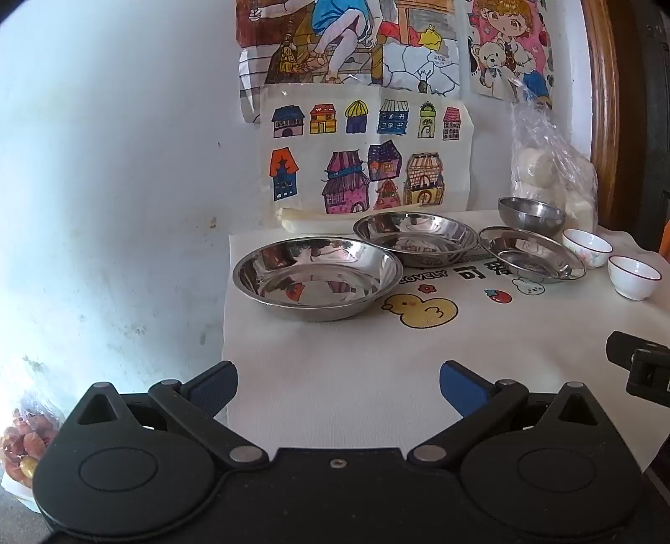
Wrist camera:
* **the white cloth seen at (335, 377) range from camera:** 8 inches
* **distance from camera to the point at (183, 327):** 21 inches
* **the point at (403, 466) vs the point at (525, 83) nearer camera:** the point at (403, 466)
* **the point at (337, 27) distance to camera:** 14 inches
